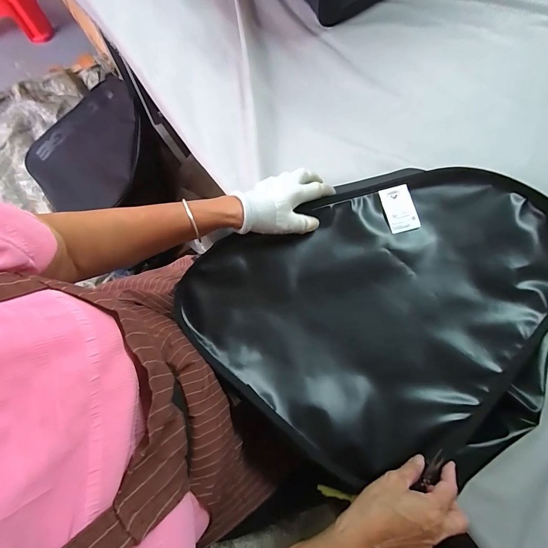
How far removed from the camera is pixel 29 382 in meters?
0.164

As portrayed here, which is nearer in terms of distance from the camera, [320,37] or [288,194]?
[288,194]

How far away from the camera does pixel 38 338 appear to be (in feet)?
0.565

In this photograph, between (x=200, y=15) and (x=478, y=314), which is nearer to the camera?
(x=478, y=314)

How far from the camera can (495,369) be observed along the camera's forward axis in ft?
1.285

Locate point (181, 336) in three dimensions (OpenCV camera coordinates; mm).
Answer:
(-118, 81, 387)

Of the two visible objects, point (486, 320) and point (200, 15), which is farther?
point (200, 15)

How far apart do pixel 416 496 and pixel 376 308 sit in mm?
218

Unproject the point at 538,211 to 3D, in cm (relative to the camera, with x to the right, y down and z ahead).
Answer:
(34.9, -8.0, 42.5)

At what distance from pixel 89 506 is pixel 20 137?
1612 mm

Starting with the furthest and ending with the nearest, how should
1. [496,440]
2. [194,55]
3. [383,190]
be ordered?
1. [194,55]
2. [383,190]
3. [496,440]

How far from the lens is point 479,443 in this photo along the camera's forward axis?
0.377 m

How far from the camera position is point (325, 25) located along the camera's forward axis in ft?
2.020

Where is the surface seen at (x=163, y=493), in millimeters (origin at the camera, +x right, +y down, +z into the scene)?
(-77, 155, 207)

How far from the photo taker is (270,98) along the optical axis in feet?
1.852

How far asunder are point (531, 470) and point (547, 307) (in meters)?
0.215

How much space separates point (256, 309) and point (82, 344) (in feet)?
0.856

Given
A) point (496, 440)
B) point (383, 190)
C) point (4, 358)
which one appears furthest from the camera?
point (383, 190)

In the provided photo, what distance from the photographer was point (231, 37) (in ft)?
1.928

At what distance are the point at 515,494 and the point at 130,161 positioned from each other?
3.700ft

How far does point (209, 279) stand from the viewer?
1.411ft

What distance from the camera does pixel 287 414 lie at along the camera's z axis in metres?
0.382

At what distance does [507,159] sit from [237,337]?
0.532 m
